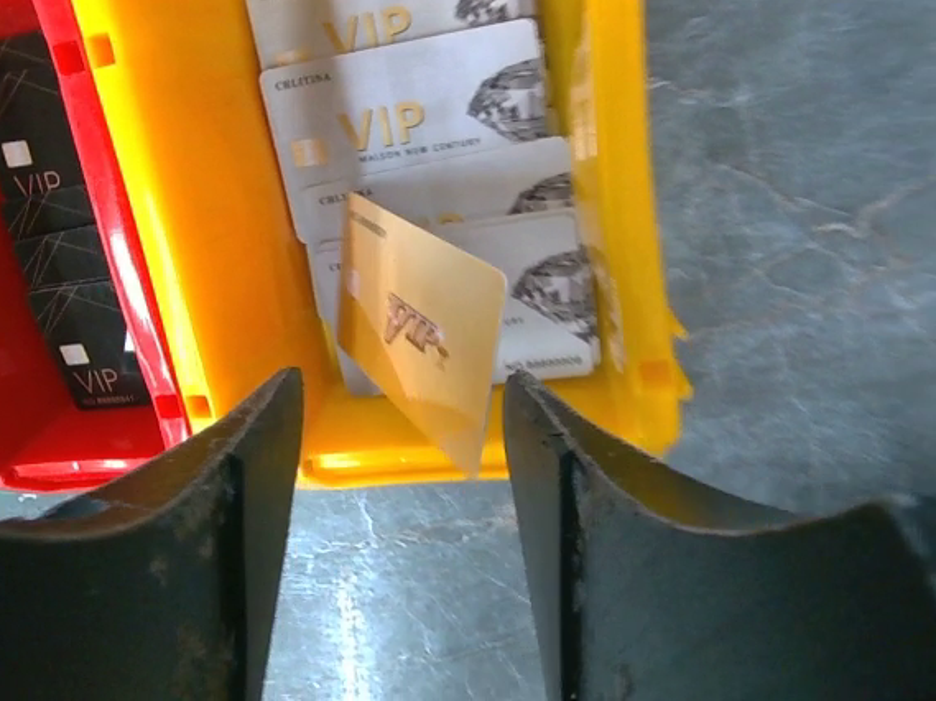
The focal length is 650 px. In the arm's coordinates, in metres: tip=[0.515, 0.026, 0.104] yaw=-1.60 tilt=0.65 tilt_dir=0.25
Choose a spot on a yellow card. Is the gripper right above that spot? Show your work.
Yellow card: pixel (421, 305)
Spot straight below the gripper: (420, 349)
Error right in the image ≈ 0.001 m
Error up in the image ≈ 0.012 m
Image right, in the arm's axes = (cos(yaw), sin(yaw)) = (cos(-1.60), sin(-1.60)) = (-0.029, -1.000)
Image up, in the arm's axes = (-sin(yaw), cos(yaw)) = (1.000, -0.029)
Move = error right * image right + error up * image up = 0.001 * (-0.029, -1.000) + 0.012 * (1.000, -0.029) = (0.012, -0.001) m
Target = tip + move = (0.515, 0.026) + (0.012, -0.001) = (0.527, 0.025) m
Distance to move = sqrt(0.012^2 + (-0.001)^2) = 0.012 m
Lined up (within 0.02 m)? 0.012 < 0.02, so yes
